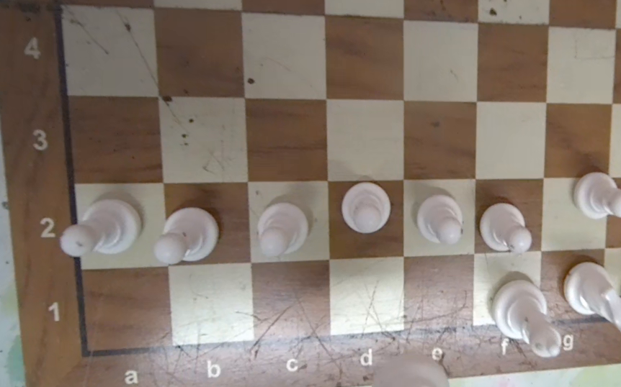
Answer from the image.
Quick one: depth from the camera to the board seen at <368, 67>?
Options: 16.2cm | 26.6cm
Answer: 16.2cm
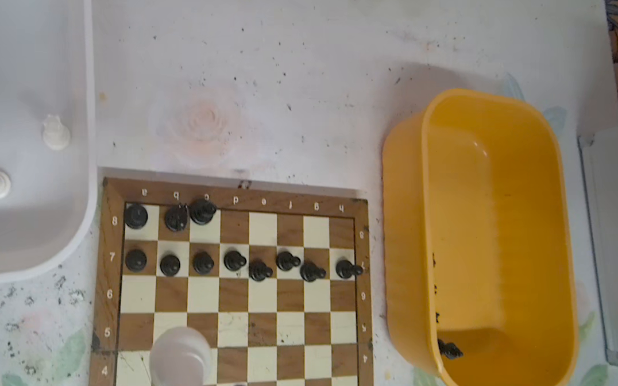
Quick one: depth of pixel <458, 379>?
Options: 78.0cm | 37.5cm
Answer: 37.5cm
